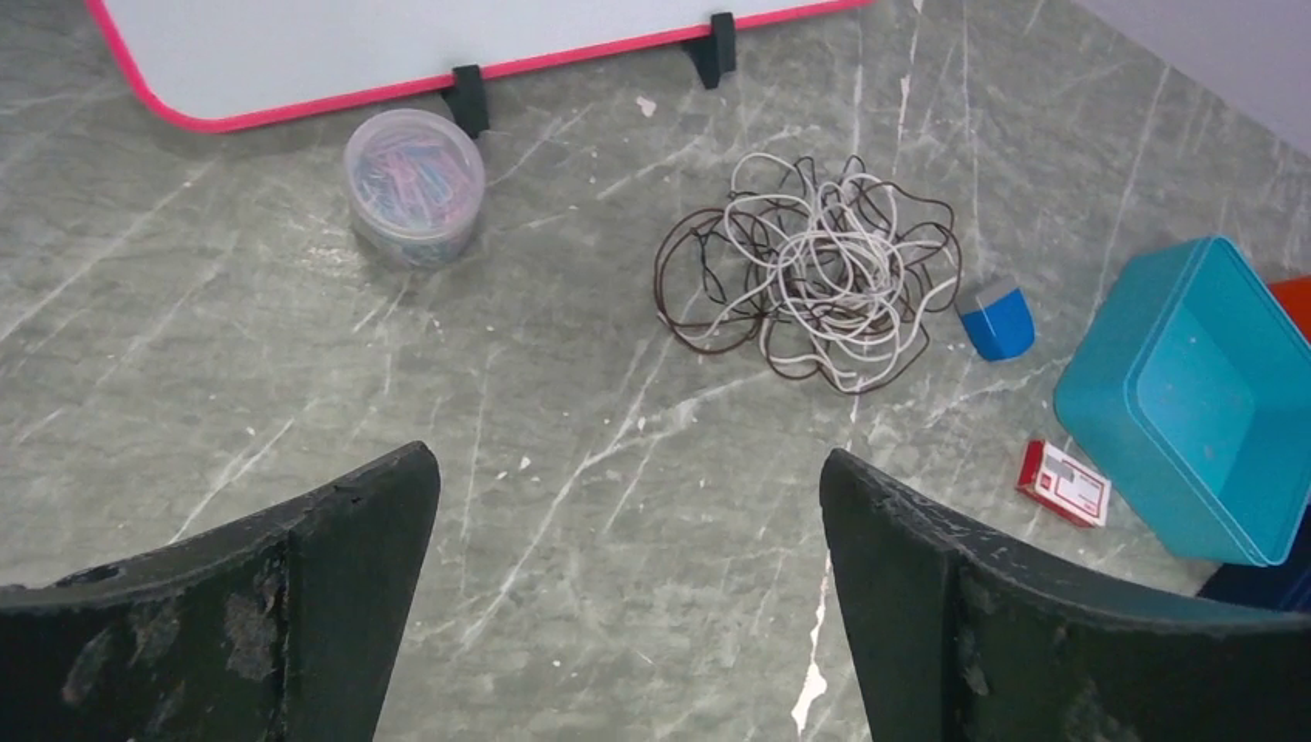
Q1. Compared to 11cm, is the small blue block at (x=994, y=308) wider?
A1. Nope

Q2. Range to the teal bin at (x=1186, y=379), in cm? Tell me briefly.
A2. 54.3cm or so.

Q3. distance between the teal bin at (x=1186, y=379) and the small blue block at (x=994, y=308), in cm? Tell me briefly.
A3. About 23.3cm, straight-line.

